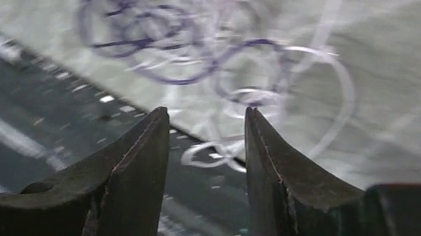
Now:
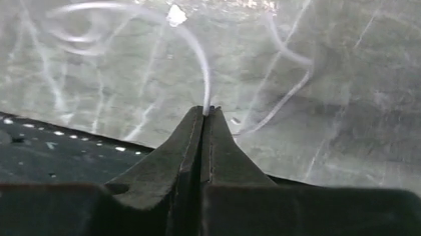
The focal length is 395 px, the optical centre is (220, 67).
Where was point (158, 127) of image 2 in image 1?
hidden
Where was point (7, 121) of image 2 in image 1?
[105, 98]
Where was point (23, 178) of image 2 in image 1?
[97, 154]
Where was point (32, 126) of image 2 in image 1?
[130, 109]
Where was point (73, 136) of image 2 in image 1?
[170, 130]
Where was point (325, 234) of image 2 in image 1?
on the gripper
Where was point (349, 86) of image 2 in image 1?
out of view
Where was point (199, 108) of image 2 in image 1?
on the gripper
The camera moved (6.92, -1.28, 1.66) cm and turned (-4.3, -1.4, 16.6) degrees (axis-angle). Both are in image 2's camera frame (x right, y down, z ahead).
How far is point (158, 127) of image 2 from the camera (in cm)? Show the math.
Same point in image 1: hidden, so can't triangulate
Depth by eye ≈ 20.0 cm
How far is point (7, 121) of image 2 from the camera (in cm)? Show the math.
Same point in image 1: (105, 98)
Lens distortion: small
Corrected for the turn = (105, 98) rotated by (4.3, 1.4, -16.6) degrees = (125, 98)
Shift in x = 125 - 7 = 118 px
Pixels from centre = 125 - 220 = -95 px
Depth = (focal length · move right - pixels from centre · move ahead) / shift = (395 · 6.92 - (-95) · 1.66) / 118 = (2733.4 - (-157.7)) / 118 = 2891.1 / 118 = 24.5 cm
